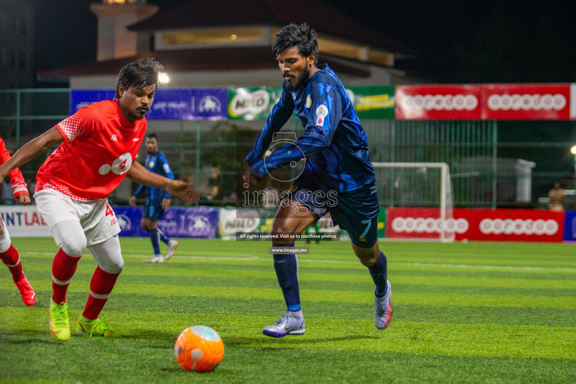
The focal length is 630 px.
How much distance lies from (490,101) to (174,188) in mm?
17451

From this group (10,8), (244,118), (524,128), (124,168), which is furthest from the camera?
(10,8)

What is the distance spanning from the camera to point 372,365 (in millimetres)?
3752

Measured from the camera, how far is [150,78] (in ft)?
13.5

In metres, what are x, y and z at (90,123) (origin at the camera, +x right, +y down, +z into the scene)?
(-1.24, -0.43, 3.99)

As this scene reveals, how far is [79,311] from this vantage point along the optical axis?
5.41 metres

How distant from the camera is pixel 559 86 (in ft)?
64.1

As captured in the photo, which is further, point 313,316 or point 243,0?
point 243,0

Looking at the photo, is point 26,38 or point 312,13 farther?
point 26,38

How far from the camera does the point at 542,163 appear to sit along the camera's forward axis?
110ft

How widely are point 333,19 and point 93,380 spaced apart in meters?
41.1

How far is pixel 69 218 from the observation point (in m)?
4.03

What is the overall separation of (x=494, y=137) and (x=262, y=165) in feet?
58.4

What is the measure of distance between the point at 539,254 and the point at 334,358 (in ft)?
39.5

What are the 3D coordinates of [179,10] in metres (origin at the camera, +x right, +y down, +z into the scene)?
(-6.88, -11.54, 40.41)

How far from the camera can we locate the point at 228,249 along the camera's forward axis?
14.4 meters

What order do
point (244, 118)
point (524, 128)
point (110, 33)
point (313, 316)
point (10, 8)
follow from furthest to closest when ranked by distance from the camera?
point (10, 8)
point (110, 33)
point (524, 128)
point (244, 118)
point (313, 316)

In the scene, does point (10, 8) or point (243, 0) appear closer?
point (243, 0)

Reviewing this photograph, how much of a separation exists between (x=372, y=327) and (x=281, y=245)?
1.28 metres

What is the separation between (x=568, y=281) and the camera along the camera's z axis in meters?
9.34

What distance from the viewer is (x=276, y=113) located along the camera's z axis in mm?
4539

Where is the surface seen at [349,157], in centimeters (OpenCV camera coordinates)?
(42, -23, 429)

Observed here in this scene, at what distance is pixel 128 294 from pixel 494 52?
125 feet
